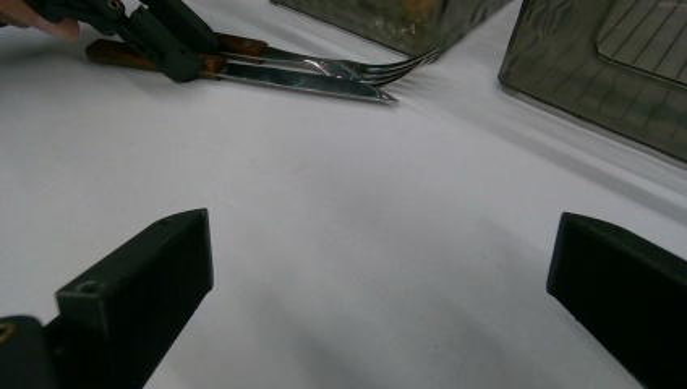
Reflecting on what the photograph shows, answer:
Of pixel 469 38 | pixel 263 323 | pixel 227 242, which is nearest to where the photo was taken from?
pixel 263 323

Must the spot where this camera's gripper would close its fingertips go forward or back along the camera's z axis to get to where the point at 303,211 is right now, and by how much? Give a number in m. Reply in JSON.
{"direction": "forward", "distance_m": 0.035}

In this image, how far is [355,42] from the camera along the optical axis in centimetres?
22.3

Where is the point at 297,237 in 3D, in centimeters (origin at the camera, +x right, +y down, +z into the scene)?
(-1.8, 1.7, 14.0)

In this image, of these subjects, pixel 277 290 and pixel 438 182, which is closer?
pixel 277 290

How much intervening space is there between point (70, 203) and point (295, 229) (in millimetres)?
108

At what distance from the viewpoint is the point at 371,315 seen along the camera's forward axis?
0.394ft

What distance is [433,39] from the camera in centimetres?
19.5

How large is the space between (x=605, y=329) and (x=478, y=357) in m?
0.04

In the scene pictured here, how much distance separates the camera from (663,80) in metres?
0.14

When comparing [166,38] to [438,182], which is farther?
[166,38]

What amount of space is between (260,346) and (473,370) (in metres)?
0.07

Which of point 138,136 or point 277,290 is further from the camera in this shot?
point 138,136

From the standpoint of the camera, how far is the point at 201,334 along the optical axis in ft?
0.39

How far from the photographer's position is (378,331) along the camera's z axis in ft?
0.38

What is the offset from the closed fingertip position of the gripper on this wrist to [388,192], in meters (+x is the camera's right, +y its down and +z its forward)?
(0.010, -0.007, 0.039)

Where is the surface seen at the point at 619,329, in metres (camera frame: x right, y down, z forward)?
(0.055, 0.027, 0.069)

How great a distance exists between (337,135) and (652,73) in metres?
0.13

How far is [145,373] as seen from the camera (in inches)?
2.43

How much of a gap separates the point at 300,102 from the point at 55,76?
0.548 feet

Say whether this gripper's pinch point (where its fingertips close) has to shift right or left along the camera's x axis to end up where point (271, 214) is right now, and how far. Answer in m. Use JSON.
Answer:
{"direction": "left", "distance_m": 0.039}

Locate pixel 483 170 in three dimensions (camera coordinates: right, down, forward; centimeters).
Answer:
(6.2, -1.0, 15.4)

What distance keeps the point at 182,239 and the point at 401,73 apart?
0.16 m

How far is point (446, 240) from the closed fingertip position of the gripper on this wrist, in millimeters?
40

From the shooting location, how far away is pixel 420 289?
0.12m

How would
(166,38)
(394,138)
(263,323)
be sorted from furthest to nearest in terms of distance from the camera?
(166,38) → (394,138) → (263,323)

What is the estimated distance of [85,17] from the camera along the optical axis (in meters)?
0.18
